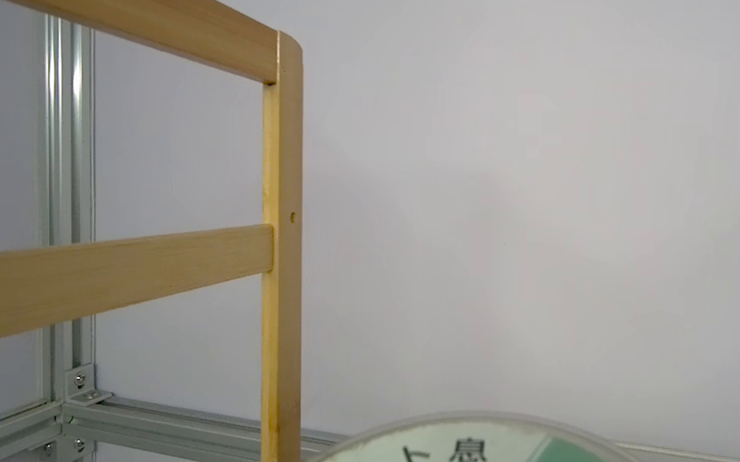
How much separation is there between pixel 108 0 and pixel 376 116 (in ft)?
0.94

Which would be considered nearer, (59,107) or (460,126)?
(460,126)

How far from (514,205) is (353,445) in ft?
1.00

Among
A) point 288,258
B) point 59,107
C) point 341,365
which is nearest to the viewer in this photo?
point 288,258

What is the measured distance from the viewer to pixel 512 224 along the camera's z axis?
1.260 ft

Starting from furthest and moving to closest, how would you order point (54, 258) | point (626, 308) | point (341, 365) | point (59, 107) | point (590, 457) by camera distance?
1. point (59, 107)
2. point (341, 365)
3. point (626, 308)
4. point (54, 258)
5. point (590, 457)

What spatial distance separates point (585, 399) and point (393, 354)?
16.3 cm

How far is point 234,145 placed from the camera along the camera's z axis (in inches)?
19.60

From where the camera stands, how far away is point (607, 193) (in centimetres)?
35.0

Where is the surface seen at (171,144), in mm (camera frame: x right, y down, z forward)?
(-187, -80, 530)

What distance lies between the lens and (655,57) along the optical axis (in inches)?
12.93

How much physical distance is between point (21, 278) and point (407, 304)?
1.026 feet

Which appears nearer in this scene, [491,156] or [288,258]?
[288,258]

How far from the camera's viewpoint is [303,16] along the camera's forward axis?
45.4 centimetres

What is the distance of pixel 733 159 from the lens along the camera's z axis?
0.31 metres

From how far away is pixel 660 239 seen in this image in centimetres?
33.6

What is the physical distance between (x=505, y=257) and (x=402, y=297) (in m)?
0.10

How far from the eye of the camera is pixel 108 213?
1.874ft

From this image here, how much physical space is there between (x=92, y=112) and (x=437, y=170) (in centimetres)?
37.8

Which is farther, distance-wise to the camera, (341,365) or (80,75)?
(80,75)

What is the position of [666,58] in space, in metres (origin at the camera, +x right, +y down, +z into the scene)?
(0.214, -0.117, 0.325)

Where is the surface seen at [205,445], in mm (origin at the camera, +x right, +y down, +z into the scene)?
(-149, 189, 521)

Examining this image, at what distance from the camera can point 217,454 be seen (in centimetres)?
51.4
